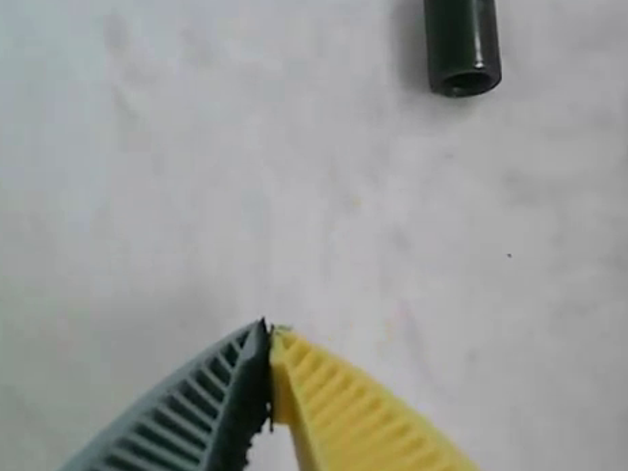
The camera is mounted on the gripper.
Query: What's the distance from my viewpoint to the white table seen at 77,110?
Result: It's roughly 17.2 centimetres from the lens.
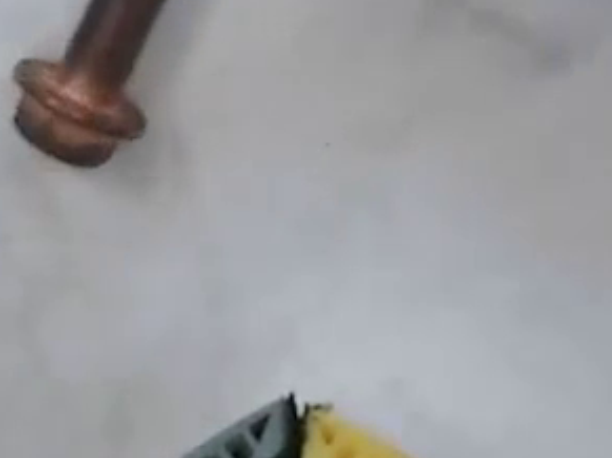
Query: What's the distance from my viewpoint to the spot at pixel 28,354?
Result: It's roughly 18.3 centimetres from the lens.
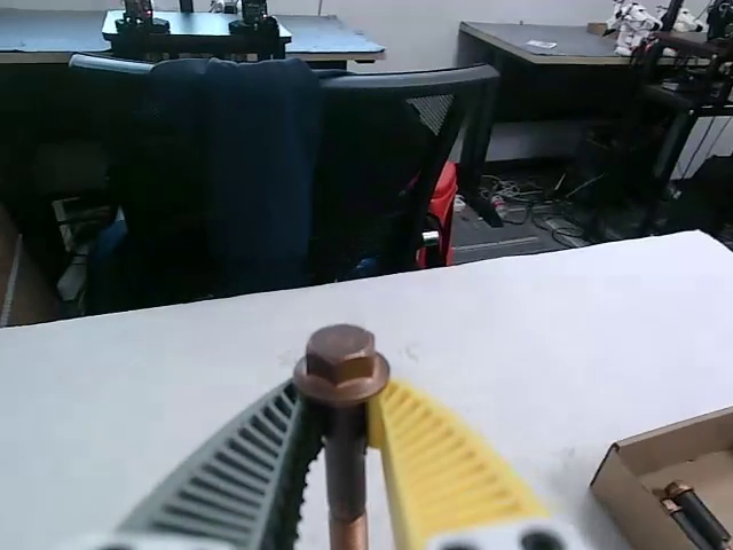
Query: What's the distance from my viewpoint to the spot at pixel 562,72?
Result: It's roughly 237.9 centimetres from the lens.
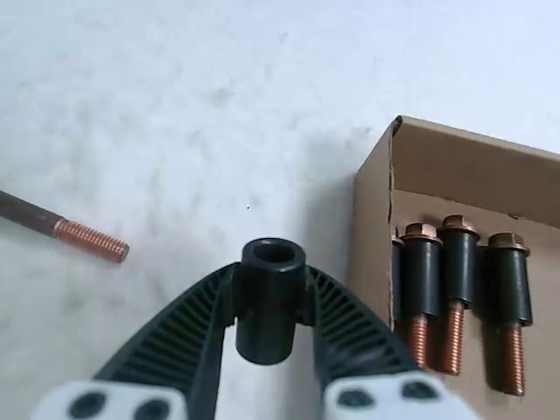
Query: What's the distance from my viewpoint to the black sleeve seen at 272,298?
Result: It's roughly 12.0 centimetres from the lens.
